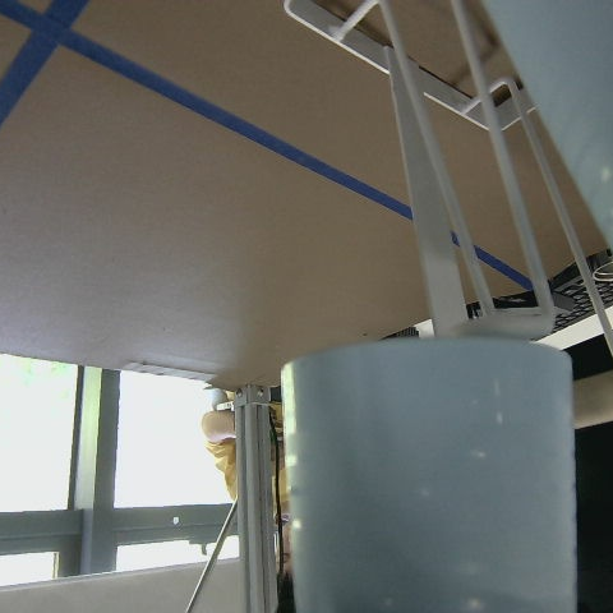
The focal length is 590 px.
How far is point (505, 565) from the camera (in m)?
0.105
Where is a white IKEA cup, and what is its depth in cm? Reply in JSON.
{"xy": [431, 447], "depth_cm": 10.5}
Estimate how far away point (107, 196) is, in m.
0.338
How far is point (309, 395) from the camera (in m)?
0.117
